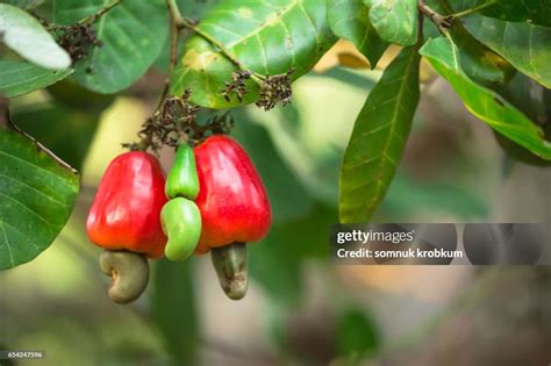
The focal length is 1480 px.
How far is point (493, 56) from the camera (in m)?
0.923
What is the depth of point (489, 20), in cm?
91.0
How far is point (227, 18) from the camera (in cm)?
89.2
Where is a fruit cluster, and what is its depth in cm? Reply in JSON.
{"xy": [179, 214], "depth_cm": 82.9}
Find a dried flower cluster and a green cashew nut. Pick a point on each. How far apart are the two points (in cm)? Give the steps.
Dried flower cluster: pixel (178, 126), depth ≈ 88.3 cm
Green cashew nut: pixel (180, 228), depth ≈ 82.4 cm
Difference across the image ≈ 6.0 cm
Depth difference = 88.3 − 82.4 = 5.9 cm
Distance = √(difference across the image² + depth difference²) = √(6.0² + 5.9²) = 8.4 cm
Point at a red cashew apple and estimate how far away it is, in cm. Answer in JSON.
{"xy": [229, 195], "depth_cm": 86.6}
